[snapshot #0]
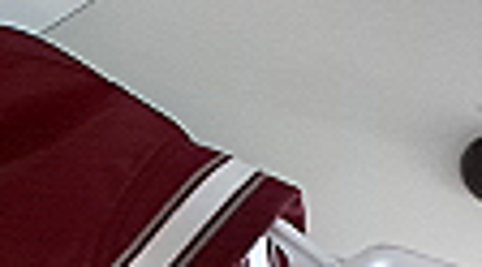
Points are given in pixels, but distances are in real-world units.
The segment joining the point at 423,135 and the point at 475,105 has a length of 3.3 centimeters.
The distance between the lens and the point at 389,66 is 23.9 centimeters.
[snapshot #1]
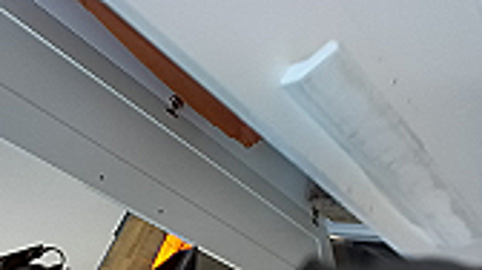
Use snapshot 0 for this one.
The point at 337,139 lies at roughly 23.4 centimeters from the camera.
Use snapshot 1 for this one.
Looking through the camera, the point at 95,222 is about 199.8 centimeters away.
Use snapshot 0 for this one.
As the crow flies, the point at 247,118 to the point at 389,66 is 9.0 centimeters.
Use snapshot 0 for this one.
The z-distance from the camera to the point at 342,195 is 22.3 centimeters.
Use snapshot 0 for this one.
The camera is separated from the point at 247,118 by 24.2 centimeters.
